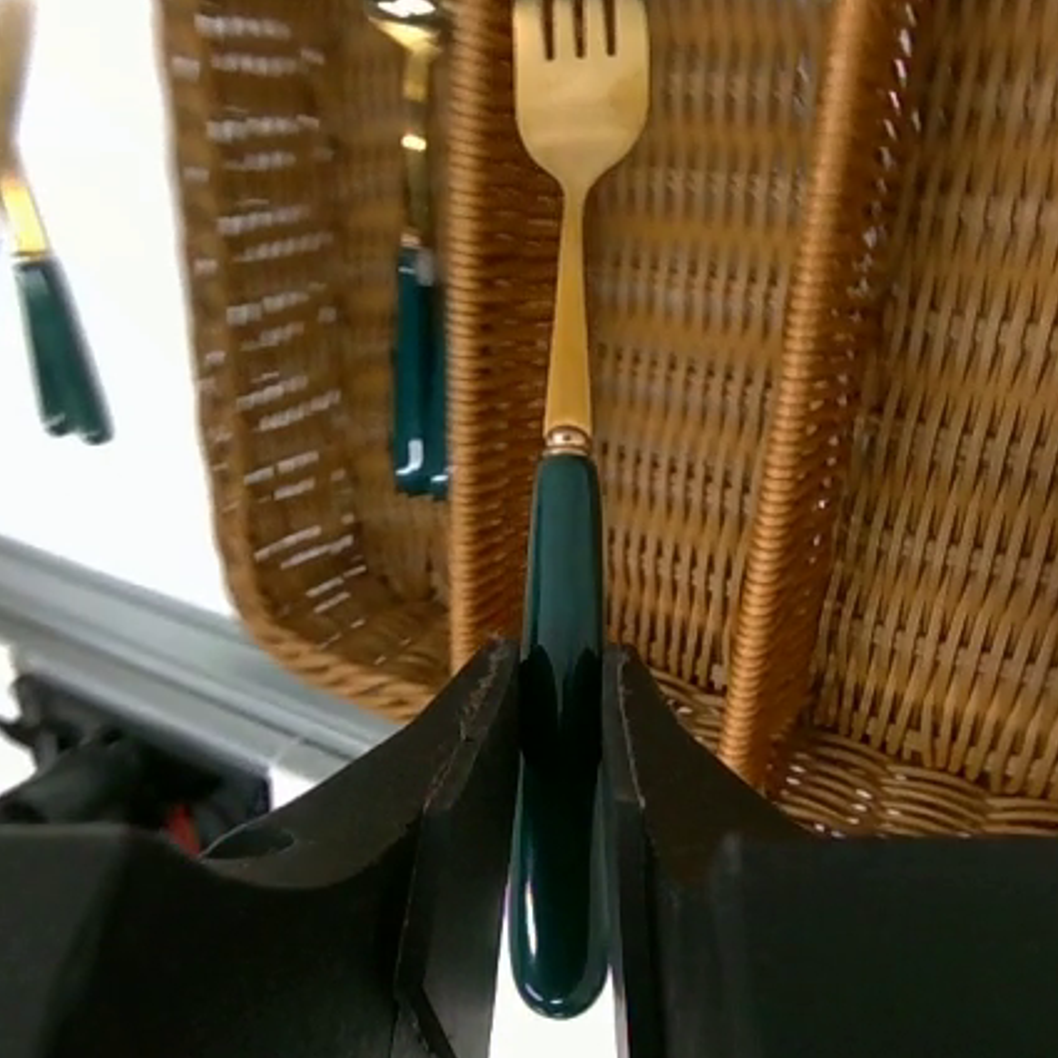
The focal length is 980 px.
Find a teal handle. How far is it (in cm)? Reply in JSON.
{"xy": [558, 907], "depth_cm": 12.7}
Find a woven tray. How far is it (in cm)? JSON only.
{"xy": [984, 309], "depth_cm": 23.1}
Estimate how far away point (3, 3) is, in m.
0.371
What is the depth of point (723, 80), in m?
0.242
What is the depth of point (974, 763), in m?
0.268
